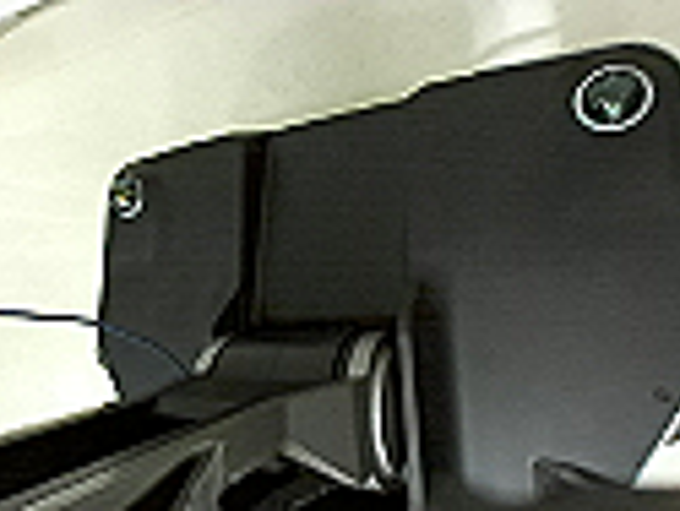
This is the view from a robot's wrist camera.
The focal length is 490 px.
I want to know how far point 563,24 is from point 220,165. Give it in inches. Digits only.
19.3
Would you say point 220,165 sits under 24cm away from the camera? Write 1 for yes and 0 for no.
0
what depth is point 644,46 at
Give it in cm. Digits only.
39.3
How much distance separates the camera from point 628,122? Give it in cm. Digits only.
39.0
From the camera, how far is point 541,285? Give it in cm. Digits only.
40.9
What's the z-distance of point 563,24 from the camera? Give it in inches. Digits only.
26.3
